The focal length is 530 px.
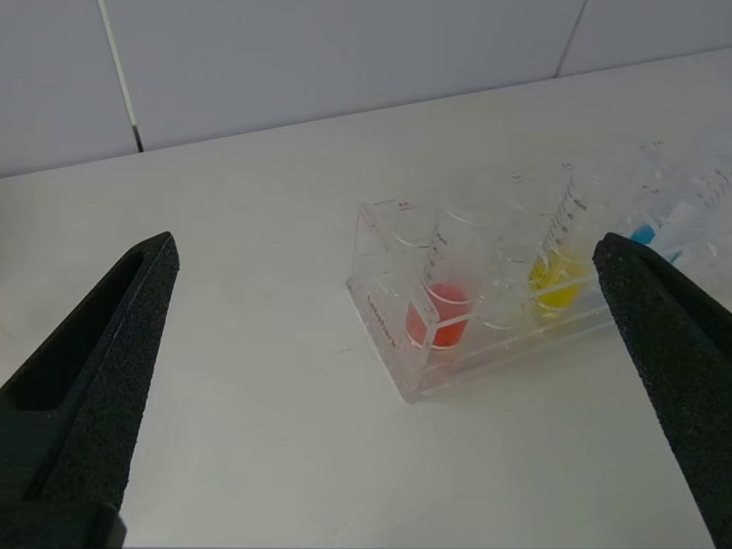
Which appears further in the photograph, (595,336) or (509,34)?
(509,34)

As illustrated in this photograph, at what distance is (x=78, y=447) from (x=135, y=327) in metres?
0.03

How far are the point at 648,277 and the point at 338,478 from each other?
20.3 cm

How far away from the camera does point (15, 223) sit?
0.35 meters

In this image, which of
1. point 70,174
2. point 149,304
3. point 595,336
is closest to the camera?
point 149,304

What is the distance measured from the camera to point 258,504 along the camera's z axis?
0.25m

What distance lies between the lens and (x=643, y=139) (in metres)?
0.48

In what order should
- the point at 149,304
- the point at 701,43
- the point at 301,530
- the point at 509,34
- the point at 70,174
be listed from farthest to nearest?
the point at 701,43, the point at 509,34, the point at 70,174, the point at 301,530, the point at 149,304

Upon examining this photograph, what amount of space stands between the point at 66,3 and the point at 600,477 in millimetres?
408

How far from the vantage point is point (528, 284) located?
32.6 centimetres

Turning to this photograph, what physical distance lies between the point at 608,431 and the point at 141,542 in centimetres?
24.6

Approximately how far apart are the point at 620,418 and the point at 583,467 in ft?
0.13

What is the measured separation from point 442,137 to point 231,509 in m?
0.33

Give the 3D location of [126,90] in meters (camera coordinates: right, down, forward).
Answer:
(-0.171, -0.131, 0.367)

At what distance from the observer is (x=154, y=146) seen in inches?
16.09

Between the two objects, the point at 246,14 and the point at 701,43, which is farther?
the point at 701,43

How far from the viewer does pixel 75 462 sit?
0.236ft

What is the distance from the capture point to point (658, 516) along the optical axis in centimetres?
27.1

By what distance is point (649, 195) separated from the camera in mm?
311

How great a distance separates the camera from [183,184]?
38.6 centimetres

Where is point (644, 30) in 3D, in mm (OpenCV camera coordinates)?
(277, -244, 535)

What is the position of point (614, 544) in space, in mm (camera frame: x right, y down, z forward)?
(119, 130, 261)
